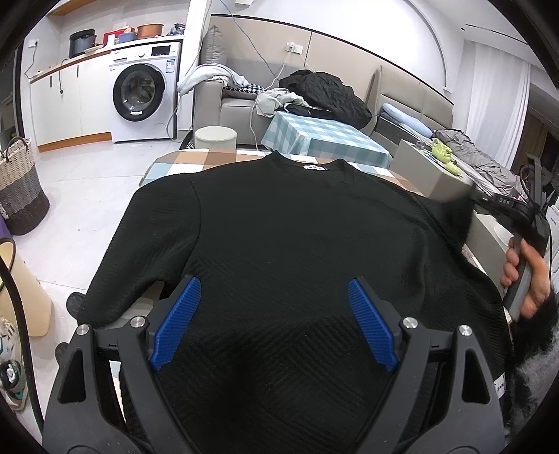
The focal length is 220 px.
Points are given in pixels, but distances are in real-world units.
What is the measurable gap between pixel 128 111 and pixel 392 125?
117.68 inches

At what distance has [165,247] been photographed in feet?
0.849

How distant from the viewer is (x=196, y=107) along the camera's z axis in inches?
61.94

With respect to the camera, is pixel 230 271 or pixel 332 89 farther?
pixel 332 89

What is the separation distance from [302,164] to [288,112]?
125.7 cm

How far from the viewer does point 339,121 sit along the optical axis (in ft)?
5.604

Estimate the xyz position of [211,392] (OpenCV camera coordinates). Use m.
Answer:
(-0.056, 0.154, 0.140)

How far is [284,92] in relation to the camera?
1.578m

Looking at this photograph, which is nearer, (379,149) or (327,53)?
(379,149)

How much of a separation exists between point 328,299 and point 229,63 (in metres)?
2.545

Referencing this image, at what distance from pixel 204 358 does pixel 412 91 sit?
3.687 metres

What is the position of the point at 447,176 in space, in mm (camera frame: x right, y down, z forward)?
(781, -196, 722)

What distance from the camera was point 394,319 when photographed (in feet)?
0.228

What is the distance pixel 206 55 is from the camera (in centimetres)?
156.2

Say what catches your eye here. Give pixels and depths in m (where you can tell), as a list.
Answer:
- woven basket [17,184]
- checked tablecloth [195,156]: 0.501 m
- washing machine [143,94]: 1.581 m
- black sweater [297,238]: 0.346 m
- sofa [226,101]: 1.656 m

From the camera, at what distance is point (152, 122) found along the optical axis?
1.718m

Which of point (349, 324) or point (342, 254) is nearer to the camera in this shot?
point (349, 324)

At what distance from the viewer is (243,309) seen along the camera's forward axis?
220mm
